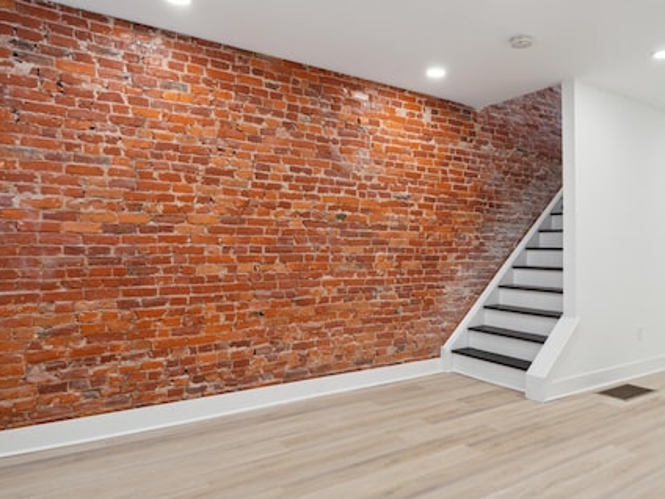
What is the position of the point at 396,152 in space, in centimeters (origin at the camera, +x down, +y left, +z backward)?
(-89, -60, -460)

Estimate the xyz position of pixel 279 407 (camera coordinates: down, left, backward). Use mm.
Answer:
(1210, 387, -3953)

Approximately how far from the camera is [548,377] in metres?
3.85

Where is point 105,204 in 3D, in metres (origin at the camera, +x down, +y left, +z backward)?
(-0.29, 1.43, -3.43)

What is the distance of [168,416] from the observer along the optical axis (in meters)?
3.61

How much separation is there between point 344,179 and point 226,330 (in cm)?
156

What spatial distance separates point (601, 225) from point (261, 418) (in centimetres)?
330

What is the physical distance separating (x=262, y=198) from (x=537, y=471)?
2638 mm

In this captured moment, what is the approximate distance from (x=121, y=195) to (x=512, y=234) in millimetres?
3909

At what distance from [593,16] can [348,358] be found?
3161 mm

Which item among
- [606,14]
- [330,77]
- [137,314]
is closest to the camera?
[606,14]

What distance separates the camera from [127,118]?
3502 millimetres

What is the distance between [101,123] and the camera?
11.3 feet

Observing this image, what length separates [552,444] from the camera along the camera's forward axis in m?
3.03

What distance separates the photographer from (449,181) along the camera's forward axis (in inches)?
194

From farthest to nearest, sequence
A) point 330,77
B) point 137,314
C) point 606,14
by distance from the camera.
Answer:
point 330,77, point 137,314, point 606,14

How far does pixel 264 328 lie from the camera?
395 centimetres

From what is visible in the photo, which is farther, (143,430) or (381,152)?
(381,152)

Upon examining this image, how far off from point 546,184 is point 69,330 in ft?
16.4

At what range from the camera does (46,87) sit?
10.8 ft

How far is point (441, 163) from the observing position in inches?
192

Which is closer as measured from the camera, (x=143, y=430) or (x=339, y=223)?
(x=143, y=430)

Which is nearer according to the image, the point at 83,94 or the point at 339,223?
the point at 83,94
